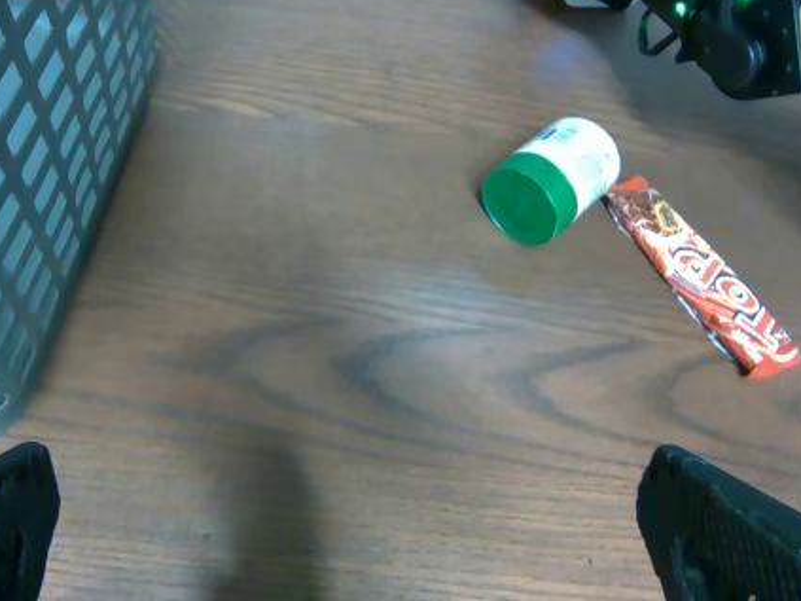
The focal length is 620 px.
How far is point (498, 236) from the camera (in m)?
0.472
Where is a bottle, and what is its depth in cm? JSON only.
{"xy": [559, 173], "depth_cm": 42.1}
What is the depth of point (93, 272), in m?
0.427
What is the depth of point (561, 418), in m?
0.404
